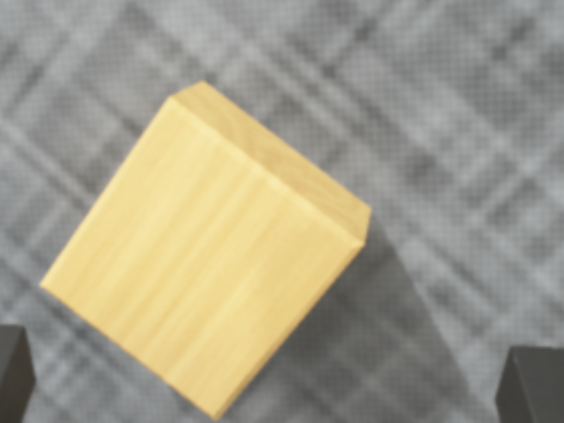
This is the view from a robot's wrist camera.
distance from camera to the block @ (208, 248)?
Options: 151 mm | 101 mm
101 mm
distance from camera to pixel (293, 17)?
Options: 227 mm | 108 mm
108 mm
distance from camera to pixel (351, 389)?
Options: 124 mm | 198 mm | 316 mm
124 mm
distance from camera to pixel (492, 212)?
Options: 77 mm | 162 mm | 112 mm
112 mm
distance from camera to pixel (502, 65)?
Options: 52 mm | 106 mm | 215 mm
106 mm
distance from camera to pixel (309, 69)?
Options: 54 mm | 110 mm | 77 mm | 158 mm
110 mm
